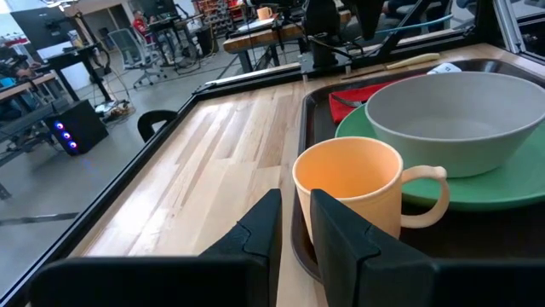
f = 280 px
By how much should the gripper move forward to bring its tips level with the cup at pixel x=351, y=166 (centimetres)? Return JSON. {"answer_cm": 14}
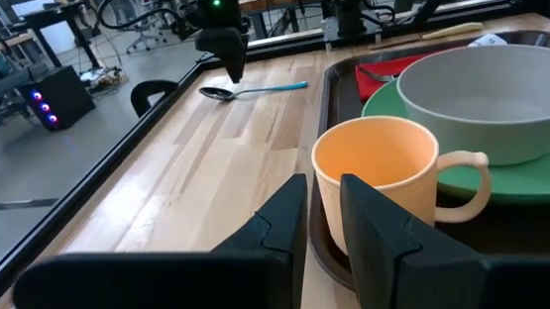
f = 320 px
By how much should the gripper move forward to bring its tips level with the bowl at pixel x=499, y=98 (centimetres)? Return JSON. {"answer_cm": 26}
